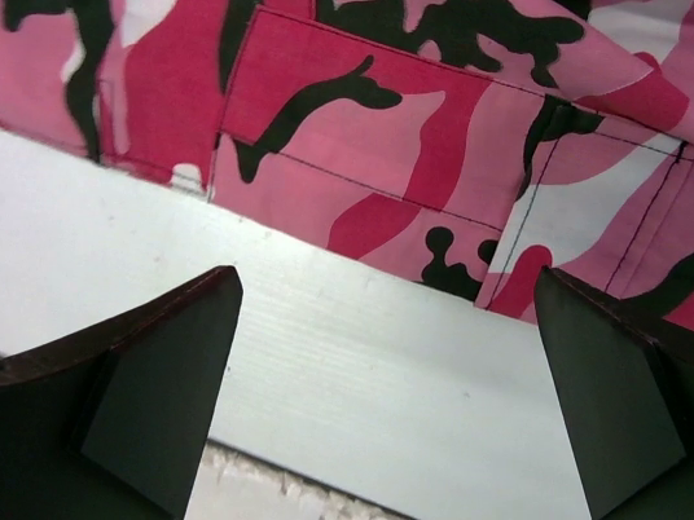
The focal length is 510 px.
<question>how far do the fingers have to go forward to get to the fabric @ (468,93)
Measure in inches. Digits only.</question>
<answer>4.4</answer>
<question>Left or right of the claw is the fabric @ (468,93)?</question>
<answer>right</answer>
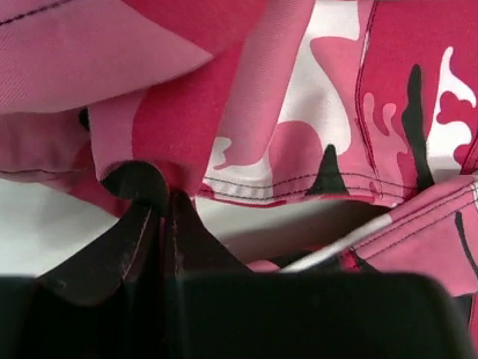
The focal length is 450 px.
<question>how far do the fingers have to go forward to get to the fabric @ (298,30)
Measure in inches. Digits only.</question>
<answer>2.1</answer>
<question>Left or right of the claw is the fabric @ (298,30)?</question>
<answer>right</answer>
